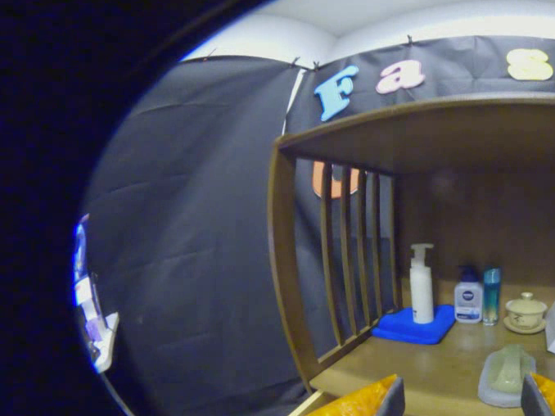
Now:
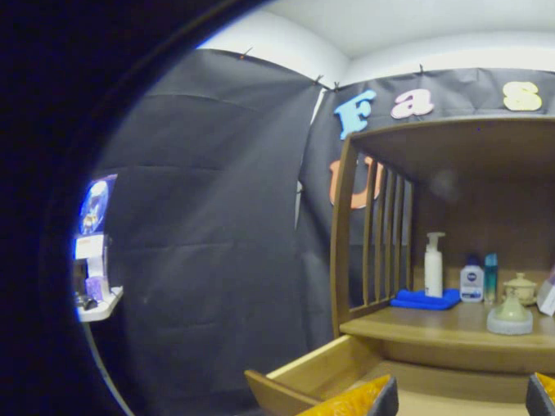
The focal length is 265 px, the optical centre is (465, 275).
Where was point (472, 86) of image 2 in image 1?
[470, 54]
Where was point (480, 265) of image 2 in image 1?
[479, 282]
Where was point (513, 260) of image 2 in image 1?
[519, 273]
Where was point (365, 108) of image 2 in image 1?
[347, 85]
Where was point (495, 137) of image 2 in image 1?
[490, 125]
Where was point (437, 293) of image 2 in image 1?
[427, 318]
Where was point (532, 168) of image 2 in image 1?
[547, 161]
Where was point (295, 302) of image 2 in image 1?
hidden
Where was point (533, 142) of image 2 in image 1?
[551, 132]
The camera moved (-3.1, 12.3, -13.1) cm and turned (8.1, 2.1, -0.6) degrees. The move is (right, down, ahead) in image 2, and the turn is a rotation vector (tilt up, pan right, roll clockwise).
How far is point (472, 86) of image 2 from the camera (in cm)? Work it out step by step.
Same point in image 1: (470, 54)
Lens distortion: too large to triangulate
Estimated depth ≈ 94.9 cm
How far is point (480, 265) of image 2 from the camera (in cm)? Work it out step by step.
Same point in image 1: (479, 282)
Lens distortion: small
Corrected for the turn = (479, 282) rotated by (-8.1, -2.1, 0.6) degrees = (469, 320)
Parallax in y = 320 - 265 = 55 px
Pixels from centre = 320 - 275 = 45 px
Depth = (focal length · move down - pixels from centre · move ahead) / parallax = (265 · 12.3 - 45 · (-13.1)) / 55 = (3259.5 - (-589.5)) / 55 = 3849 / 55 = 70.0 cm
